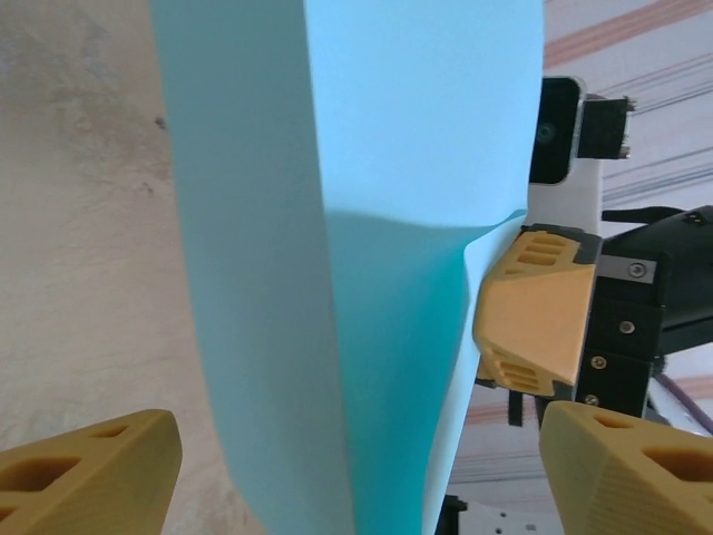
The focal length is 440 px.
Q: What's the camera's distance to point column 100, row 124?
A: Approximately 33.1 centimetres.
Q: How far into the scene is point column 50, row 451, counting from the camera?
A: Approximately 7.2 centimetres.
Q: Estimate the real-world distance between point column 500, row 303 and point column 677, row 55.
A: Approximately 66.2 centimetres.
